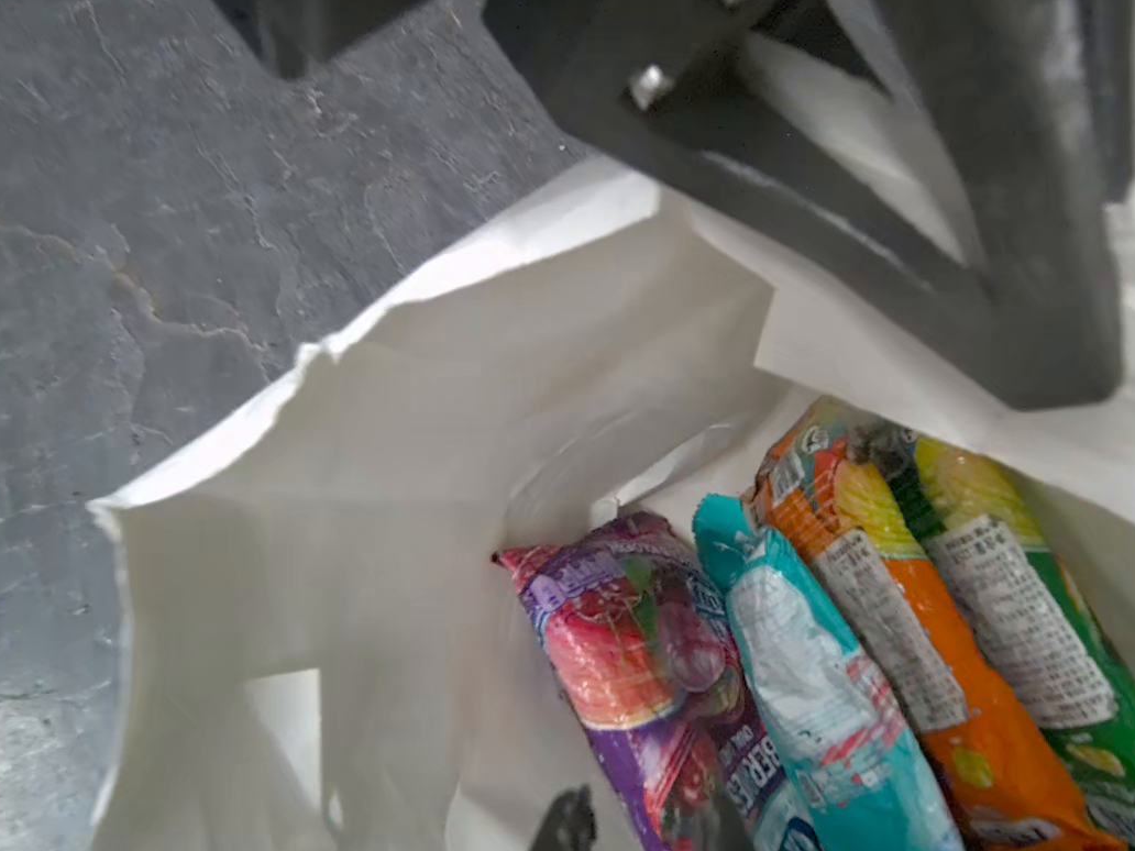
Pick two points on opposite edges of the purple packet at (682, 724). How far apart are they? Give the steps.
Physical span ≈ 5.6 cm
Opposite edges: (600, 765), (748, 692)
Span in pixels = √((748 - 600)² + (765 - 692)²) = 165 px
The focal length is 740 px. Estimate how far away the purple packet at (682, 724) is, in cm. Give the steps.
Depth = focal length · physical span / span in pixels = 740 · 5.6 / 165 = 25.1 cm
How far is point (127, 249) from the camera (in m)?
0.356
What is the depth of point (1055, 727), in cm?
21.2
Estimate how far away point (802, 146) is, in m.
0.096
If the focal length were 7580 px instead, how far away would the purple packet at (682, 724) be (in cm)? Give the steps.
Depth = focal length · physical span / span in pixels = 7580 · 5.6 / 165 = 257.3 cm
